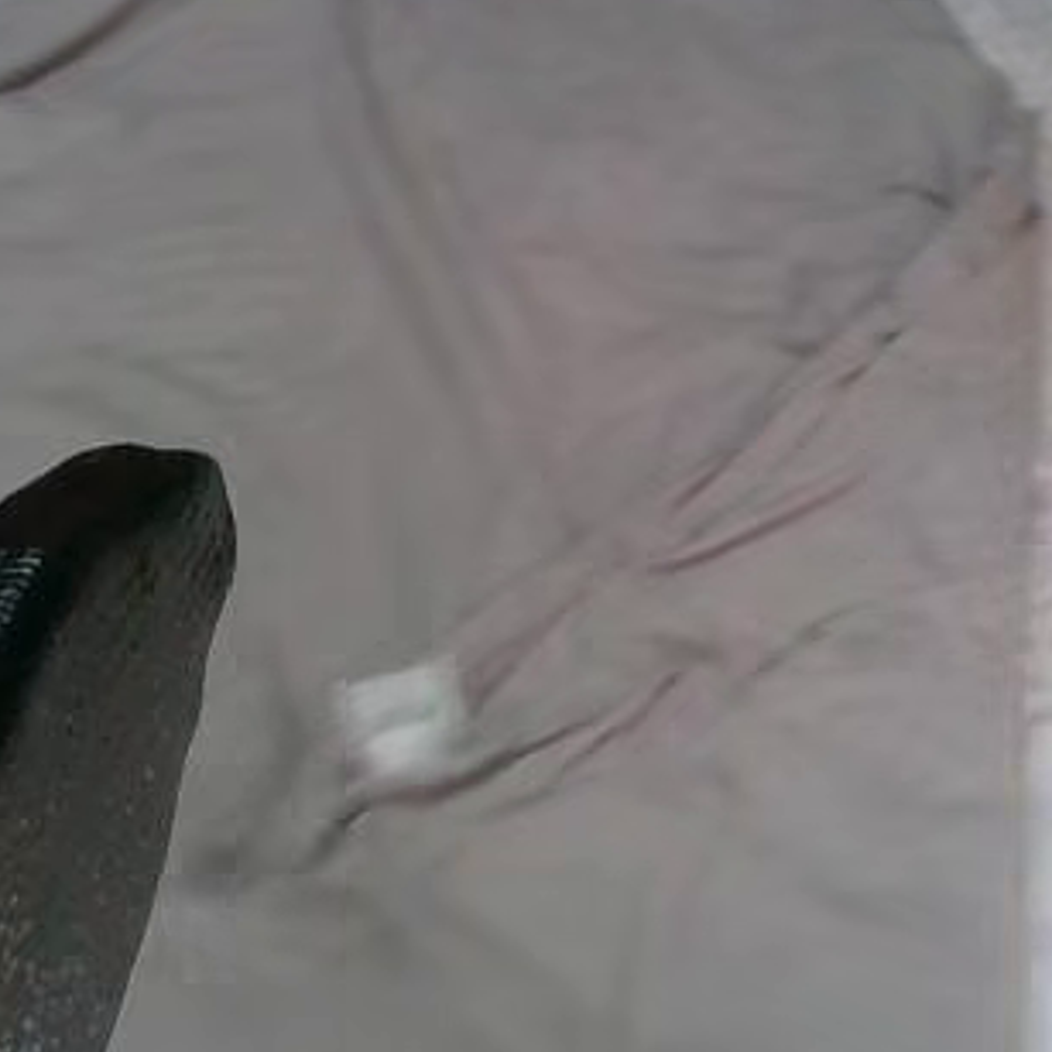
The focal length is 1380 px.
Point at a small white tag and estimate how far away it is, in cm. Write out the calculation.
Position in the image: (402, 721)
Edge pixels: (348, 743), (464, 713)
Apparent size = sqrt((464 - 348)^2 + (743 - 713)^2) = 120 px
Actual size ≈ 3.8 cm
Depth = focal length * actual size / apparent size = 1380 * 3.8 / 120 = 43.7 cm
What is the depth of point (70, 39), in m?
0.955
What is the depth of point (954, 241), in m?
0.669
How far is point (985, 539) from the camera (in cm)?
52.2
